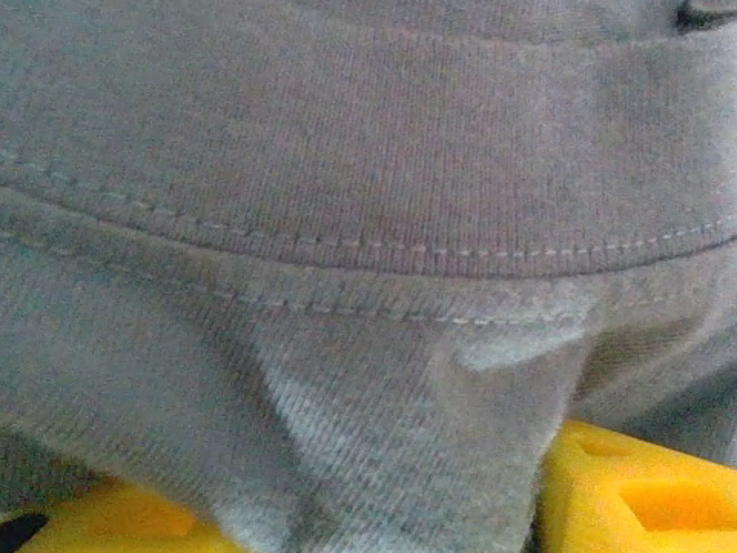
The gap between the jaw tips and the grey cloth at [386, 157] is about 4.8 cm.
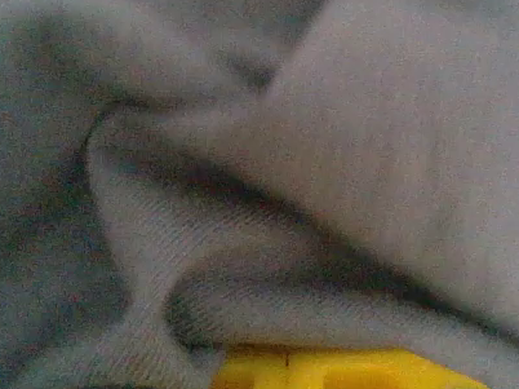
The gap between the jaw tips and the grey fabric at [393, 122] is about 4.3 cm.
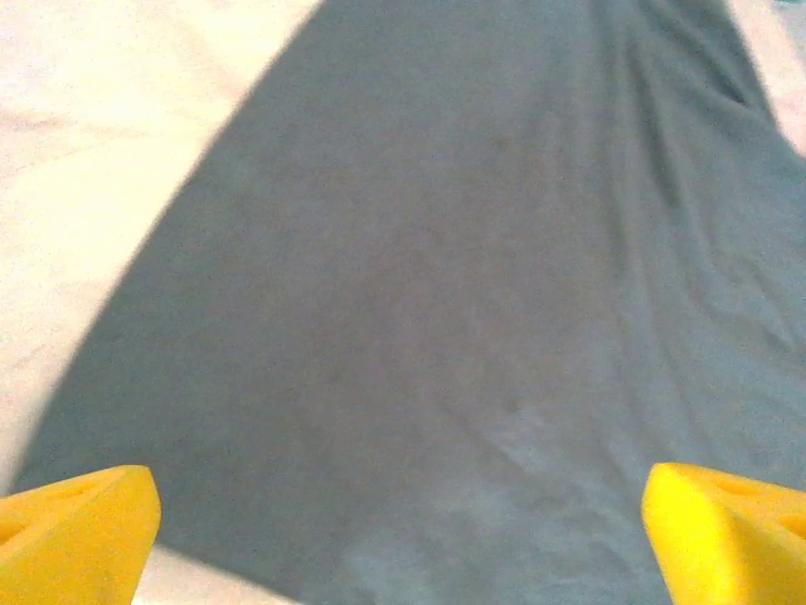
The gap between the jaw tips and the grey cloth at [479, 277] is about 18.9 cm.
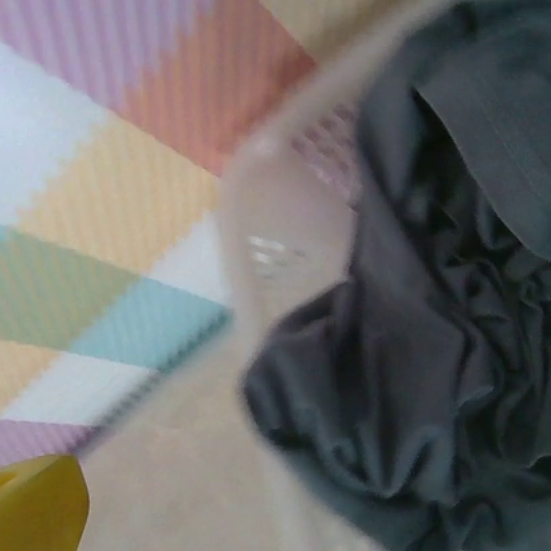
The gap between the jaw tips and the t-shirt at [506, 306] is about 14.1 cm.
